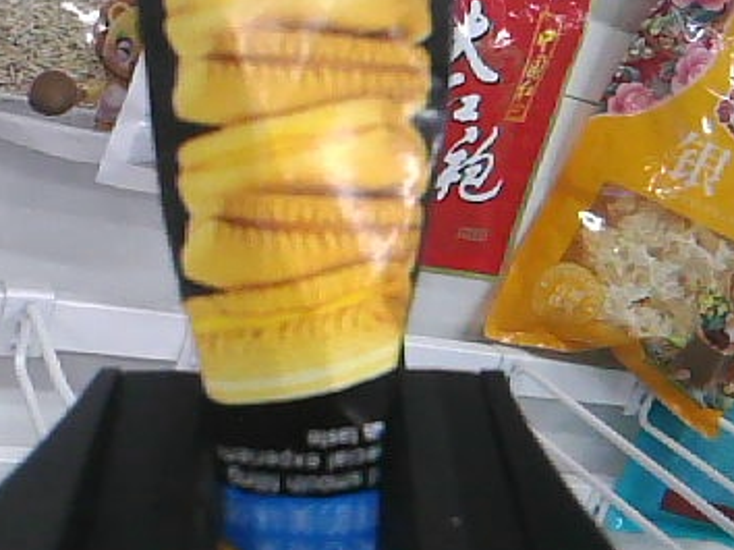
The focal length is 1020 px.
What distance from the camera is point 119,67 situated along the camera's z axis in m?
0.461

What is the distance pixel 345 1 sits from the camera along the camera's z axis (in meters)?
0.083

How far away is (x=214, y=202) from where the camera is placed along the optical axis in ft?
0.289

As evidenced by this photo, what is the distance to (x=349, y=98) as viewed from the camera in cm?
8.6

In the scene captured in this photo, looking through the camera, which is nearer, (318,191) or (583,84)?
(318,191)

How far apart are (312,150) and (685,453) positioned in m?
0.743

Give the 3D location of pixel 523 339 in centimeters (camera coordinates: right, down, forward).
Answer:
(10.7, 4.4, 72.0)

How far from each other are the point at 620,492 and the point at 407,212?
76.9 cm

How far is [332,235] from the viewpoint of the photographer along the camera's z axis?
0.089 meters

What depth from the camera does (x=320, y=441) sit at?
9.7 cm

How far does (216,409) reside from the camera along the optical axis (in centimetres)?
9.8

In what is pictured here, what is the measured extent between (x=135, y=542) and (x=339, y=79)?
43mm

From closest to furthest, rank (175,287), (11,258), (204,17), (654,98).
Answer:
(204,17), (11,258), (175,287), (654,98)

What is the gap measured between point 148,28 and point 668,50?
0.625m

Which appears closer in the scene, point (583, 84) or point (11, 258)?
point (11, 258)

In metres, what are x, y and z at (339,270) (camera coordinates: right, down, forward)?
(-0.002, 0.000, 0.090)

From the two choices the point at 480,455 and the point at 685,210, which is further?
the point at 685,210

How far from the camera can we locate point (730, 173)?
2.203 feet

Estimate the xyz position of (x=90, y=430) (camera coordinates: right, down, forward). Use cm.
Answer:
(-2.6, 1.4, 9.6)

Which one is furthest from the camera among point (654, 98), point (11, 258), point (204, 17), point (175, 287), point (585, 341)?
point (585, 341)

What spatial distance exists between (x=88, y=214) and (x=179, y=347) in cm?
9.2

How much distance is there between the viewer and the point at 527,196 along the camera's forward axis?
641mm

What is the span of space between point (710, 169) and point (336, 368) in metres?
0.621
